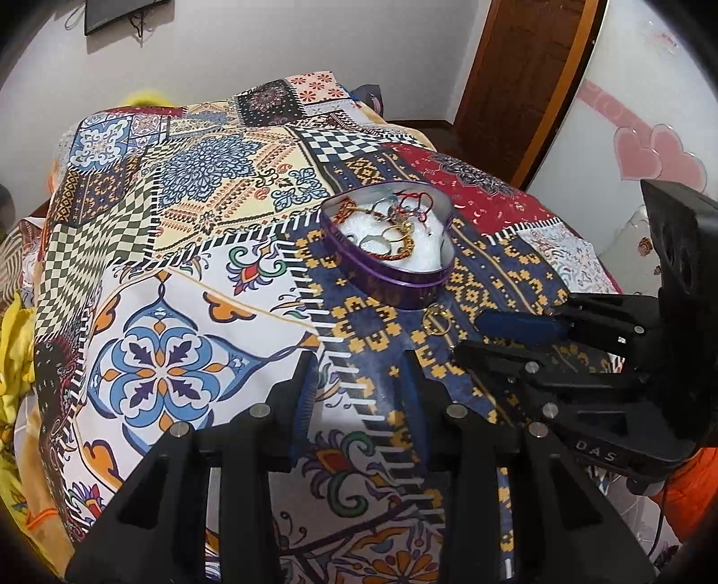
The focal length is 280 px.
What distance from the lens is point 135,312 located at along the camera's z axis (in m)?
0.128

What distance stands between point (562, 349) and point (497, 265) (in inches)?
3.29

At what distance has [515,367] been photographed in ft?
0.387

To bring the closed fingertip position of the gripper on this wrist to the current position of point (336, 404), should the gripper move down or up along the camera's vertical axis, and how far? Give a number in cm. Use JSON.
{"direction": "down", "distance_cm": 2.5}

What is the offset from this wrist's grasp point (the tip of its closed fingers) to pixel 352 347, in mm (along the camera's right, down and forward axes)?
(-4, -2, 26)

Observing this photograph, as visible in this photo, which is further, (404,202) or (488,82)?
(488,82)

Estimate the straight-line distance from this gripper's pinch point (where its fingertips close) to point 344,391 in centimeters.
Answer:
2.4

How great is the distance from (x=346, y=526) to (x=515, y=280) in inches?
7.56

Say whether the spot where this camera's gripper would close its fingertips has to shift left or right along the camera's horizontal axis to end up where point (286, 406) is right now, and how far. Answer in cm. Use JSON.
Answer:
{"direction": "left", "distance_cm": 2.4}

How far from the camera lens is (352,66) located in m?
1.157

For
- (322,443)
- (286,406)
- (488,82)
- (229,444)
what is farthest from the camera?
(488,82)

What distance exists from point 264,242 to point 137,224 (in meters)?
0.145

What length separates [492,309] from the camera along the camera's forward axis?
0.177 meters

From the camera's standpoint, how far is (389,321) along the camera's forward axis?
16.9 centimetres

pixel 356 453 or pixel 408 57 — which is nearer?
pixel 356 453

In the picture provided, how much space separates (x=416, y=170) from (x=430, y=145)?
0.298 m

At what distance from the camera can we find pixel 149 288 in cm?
15.2

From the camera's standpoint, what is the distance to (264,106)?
0.522 m

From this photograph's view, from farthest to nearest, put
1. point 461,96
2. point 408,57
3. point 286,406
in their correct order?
point 461,96 → point 408,57 → point 286,406

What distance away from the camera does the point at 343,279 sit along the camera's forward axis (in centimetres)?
18.9

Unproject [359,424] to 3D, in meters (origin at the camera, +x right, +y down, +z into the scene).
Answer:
(0.000, 0.068, 0.129)

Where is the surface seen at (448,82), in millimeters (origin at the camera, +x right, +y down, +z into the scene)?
(651, -1530, 1540)

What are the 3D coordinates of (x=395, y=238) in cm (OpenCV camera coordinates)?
(2.4, -3.5, 18.8)

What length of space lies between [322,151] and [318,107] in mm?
386

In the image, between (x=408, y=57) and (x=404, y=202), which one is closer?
(x=404, y=202)

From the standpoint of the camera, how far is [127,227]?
189 millimetres

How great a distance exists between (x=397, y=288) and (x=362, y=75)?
1.639 metres
